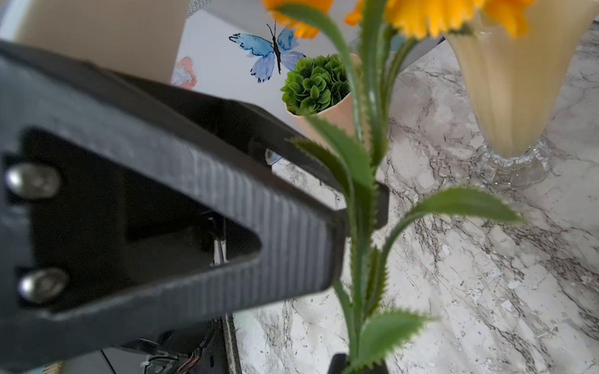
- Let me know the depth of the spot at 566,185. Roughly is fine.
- 30 cm
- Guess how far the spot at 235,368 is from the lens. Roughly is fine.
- 40 cm
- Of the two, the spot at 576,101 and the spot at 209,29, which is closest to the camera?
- the spot at 576,101
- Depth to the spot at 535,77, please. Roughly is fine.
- 21 cm
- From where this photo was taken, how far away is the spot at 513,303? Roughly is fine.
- 27 cm
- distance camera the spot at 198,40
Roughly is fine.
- 54 cm
